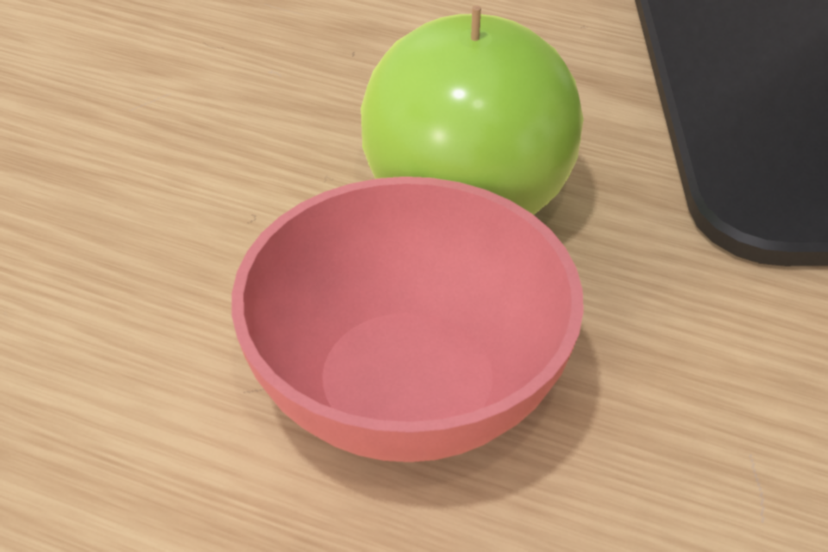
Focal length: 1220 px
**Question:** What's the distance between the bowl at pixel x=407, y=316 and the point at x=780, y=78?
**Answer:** around 167 millimetres

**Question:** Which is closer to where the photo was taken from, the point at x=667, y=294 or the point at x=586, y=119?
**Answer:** the point at x=667, y=294

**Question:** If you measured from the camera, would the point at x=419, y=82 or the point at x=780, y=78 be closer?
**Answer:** the point at x=419, y=82

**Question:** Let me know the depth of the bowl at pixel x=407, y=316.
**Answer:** around 351 millimetres

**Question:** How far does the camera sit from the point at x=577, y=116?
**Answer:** around 356 millimetres

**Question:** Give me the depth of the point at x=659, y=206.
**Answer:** around 390 millimetres

